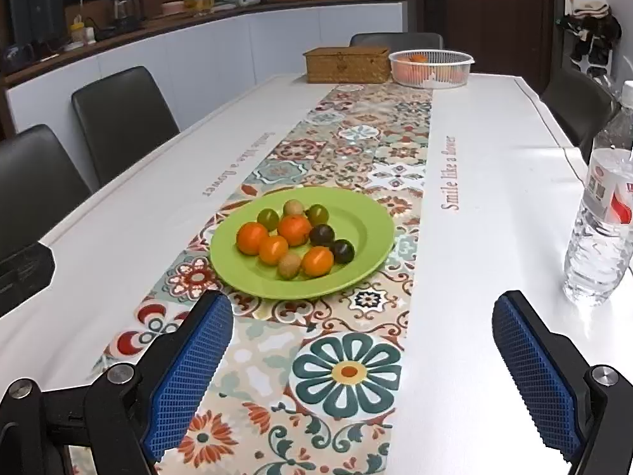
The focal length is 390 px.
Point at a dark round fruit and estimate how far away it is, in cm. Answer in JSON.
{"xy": [344, 252], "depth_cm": 41.4}
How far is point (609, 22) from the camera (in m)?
1.704
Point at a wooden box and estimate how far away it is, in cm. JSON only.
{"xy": [330, 63], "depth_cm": 116.6}
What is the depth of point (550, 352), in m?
0.081
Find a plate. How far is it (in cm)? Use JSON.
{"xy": [358, 218], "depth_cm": 49.0}
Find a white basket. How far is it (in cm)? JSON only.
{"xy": [446, 69], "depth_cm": 105.2}
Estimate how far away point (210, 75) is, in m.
1.730
